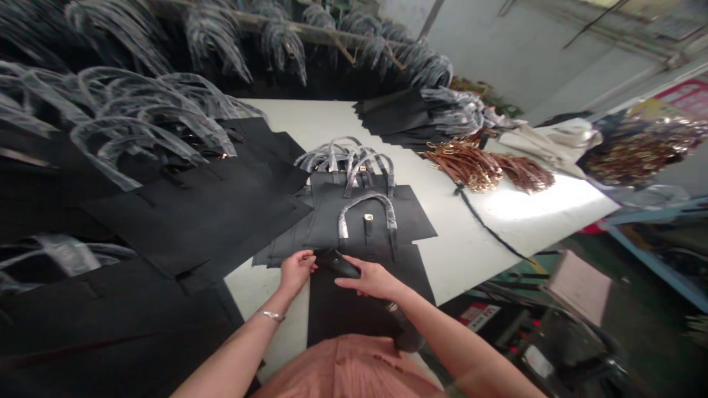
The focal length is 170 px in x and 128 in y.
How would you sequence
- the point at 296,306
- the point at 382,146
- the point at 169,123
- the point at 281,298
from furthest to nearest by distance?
1. the point at 382,146
2. the point at 169,123
3. the point at 296,306
4. the point at 281,298

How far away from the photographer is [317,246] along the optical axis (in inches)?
19.29

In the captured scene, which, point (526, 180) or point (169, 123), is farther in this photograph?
point (526, 180)

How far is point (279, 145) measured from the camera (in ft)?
2.09

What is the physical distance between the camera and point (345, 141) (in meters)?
0.75

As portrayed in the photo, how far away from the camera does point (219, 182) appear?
48.8 cm

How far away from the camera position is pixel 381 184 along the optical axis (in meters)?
0.67

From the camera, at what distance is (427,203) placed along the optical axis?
0.67 m

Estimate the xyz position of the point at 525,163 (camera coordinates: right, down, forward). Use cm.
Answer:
(92.8, -27.5, 94.9)

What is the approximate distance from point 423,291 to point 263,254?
0.45 metres

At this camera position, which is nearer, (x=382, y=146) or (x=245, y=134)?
(x=245, y=134)

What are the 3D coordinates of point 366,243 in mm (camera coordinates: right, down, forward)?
(34, 168, 518)

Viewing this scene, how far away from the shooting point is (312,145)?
715mm

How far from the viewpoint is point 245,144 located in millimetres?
572

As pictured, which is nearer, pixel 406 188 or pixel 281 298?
pixel 281 298

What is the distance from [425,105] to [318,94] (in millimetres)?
795

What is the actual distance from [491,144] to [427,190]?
77.2cm

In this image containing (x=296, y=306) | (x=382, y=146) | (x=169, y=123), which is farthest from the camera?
(x=382, y=146)

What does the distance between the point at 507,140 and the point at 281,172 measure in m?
1.36

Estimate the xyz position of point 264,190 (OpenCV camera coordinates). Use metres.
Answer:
(-0.278, -0.046, 0.528)

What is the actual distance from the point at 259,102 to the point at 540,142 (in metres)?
1.55

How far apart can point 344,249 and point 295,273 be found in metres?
0.16

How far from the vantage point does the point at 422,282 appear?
495mm
